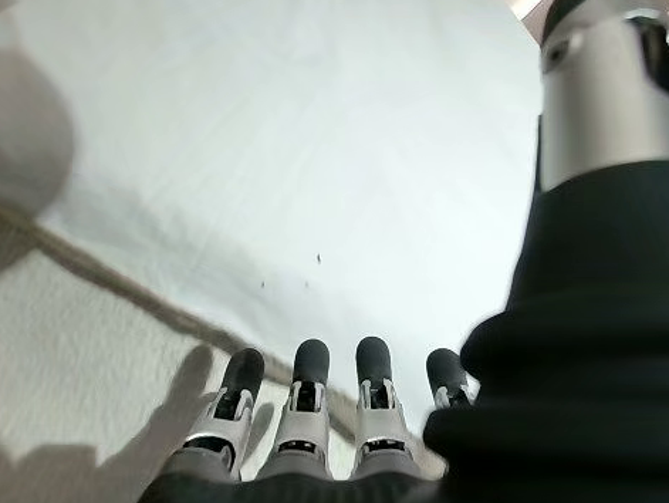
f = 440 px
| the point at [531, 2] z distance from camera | 2743 millimeters |
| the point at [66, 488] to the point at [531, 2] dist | 3332 millimeters |
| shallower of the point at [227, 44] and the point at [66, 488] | the point at [66, 488] |
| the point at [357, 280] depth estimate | 334 millimeters |
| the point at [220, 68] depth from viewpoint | 380 millimeters |
